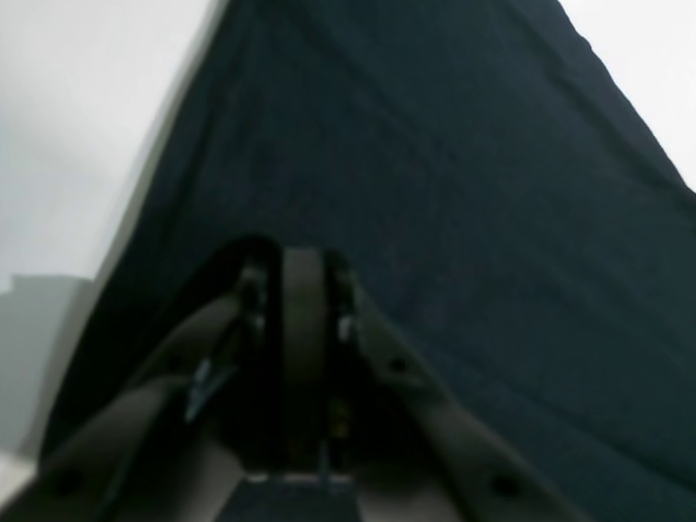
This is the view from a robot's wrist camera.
[request] In this picture, how far from the camera is the black fabric at (485,177)? Reply in plain English.
[reply] I'd estimate 29.0 centimetres.
[request] Estimate the distance between the camera and the spot at (321,71). Reply in plain English.
[reply] Looks like 22.7 centimetres.
[request] What's the z-distance of the spot at (247,58) from the camera? Reply in plain English.
[reply] Roughly 20.2 centimetres.
[request] For this image, determine the depth of the spot at (309,352). Reply in plain English.
[reply] Close to 9.9 centimetres.
[request] The spot at (533,146) — depth? Reply in plain English.
[reply] Somewhere near 32.1 centimetres.
[request] Under 20 centimetres from the camera, the spot at (473,133)? (yes/no)
[reply] No.
[request] distance camera the spot at (288,216)
Reply in plain English.
[reply] Estimated at 20.9 centimetres.
[request] Report the depth value at the spot at (311,355). Reply in plain English.
[reply] The spot at (311,355) sits about 9.8 centimetres away.
